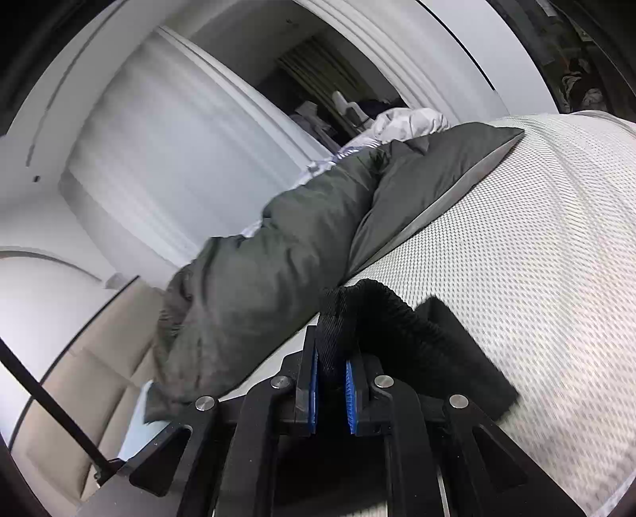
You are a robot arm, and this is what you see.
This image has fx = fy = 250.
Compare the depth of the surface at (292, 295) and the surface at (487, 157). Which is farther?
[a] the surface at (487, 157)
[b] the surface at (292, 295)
b
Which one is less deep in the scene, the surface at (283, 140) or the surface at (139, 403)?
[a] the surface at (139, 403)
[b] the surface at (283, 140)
a
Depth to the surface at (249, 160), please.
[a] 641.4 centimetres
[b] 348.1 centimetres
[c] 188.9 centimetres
c
